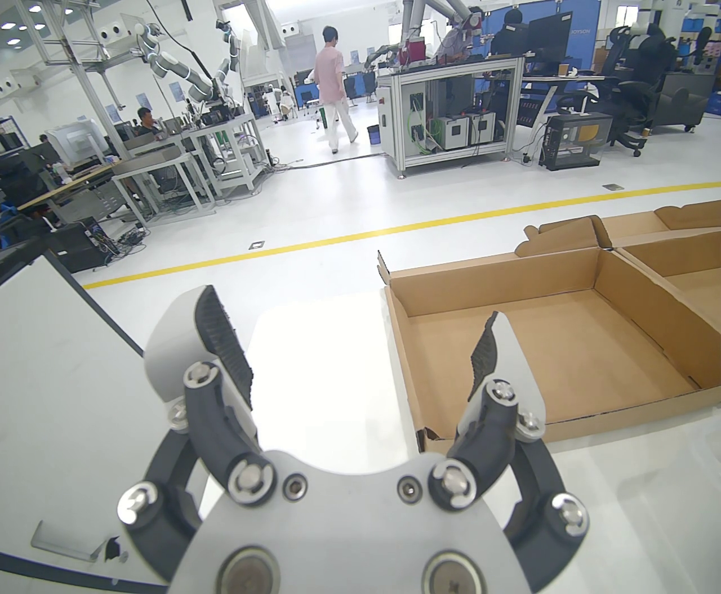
By my estimate, the surface at (96, 166) is 295.6 cm from the camera.
Comparing the surface at (104, 516) and the surface at (96, 54), the more distant object is the surface at (96, 54).
Of the surface at (123, 163) and the surface at (330, 395), the one with the larger depth is the surface at (123, 163).
When the surface at (597, 341) and the surface at (602, 453) are compared by camera distance, the farther is the surface at (597, 341).
The segment joining the surface at (96, 166) and the surface at (597, 341) has a length of 452.1 cm.
